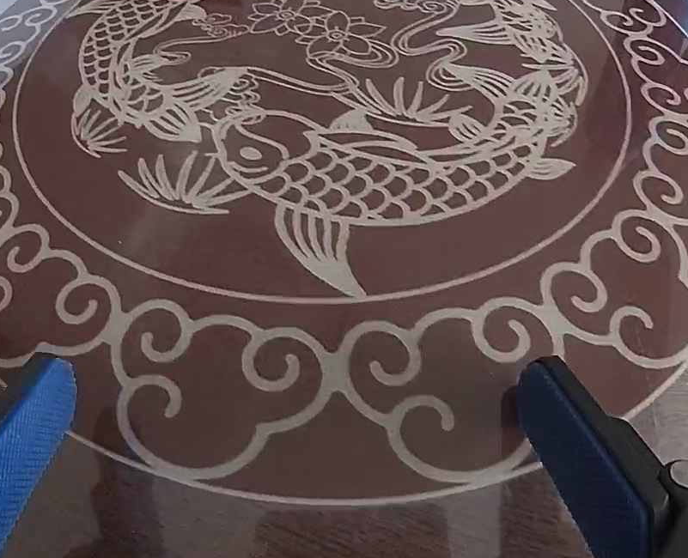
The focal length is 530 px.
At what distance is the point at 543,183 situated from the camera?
15.4 cm

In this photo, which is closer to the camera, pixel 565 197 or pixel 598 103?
pixel 565 197

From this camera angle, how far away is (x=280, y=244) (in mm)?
145

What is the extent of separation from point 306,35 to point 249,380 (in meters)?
0.140

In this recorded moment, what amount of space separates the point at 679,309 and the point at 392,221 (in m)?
0.090

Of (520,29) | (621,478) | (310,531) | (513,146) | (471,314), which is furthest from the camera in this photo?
(520,29)

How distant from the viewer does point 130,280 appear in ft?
0.459

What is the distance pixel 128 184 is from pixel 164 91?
0.046m

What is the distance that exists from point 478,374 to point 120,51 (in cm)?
18.7

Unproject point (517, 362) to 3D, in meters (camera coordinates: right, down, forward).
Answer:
(0.043, 0.022, 0.126)

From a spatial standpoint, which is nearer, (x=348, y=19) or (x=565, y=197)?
(x=565, y=197)

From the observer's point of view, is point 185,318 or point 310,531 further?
point 185,318

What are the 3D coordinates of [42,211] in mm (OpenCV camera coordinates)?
(-99, -20, 152)

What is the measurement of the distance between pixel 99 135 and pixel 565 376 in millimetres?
165

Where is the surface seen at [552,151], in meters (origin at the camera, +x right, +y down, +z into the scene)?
(0.069, -0.040, 0.160)

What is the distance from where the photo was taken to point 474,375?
12.6 cm

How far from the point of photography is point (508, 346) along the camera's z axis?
129 mm

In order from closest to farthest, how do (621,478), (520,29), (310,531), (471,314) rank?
1. (621,478)
2. (310,531)
3. (471,314)
4. (520,29)

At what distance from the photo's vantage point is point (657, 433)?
4.51 inches

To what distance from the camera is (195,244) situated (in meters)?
0.146

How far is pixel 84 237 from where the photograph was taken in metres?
0.147

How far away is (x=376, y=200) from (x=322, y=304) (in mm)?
37

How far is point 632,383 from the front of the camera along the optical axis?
122 mm
